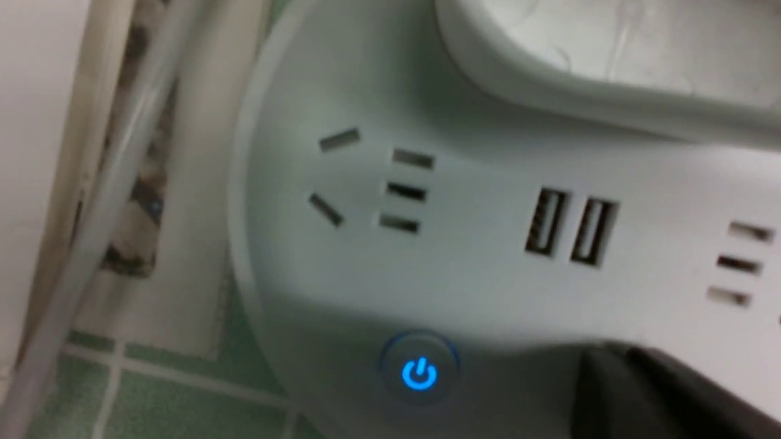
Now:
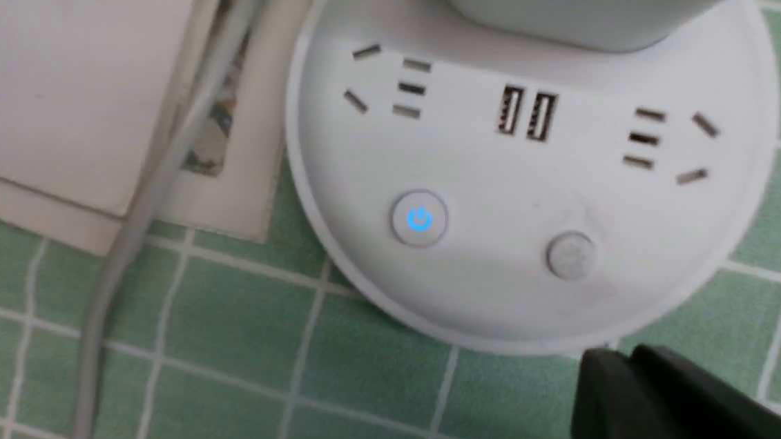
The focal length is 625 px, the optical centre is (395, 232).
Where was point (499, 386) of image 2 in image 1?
out of view
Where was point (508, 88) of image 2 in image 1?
[545, 192]
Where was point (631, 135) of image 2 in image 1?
[720, 259]
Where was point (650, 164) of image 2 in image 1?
[745, 299]
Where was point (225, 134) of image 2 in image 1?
[155, 222]
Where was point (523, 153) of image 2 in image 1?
[566, 281]
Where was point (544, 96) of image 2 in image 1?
[596, 203]
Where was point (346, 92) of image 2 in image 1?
[312, 197]
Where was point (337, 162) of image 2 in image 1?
[303, 291]
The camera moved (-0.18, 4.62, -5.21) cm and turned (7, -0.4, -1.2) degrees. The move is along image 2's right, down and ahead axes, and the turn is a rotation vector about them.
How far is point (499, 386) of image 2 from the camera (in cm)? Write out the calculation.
Same point in image 1: out of view, so can't triangulate
Estimated depth ≈ 20.3 cm
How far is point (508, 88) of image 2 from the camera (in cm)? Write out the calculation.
Same point in image 1: (545, 192)
Lens distortion: small
Without the rotation = (545, 192) rotated by (-7, 0.4, 1.2) degrees = (550, 272)
Parallax in y = 272 - 88 = 184 px
Pixels from centre = 272 - 232 = 40 px
Depth = (focal length · move down - pixels from centre · move ahead) / parallax = (625 · 4.62 - 40 · (-5.21)) / 184 = (2887.5 - (-208.4)) / 184 = 3095.9 / 184 = 16.8 cm
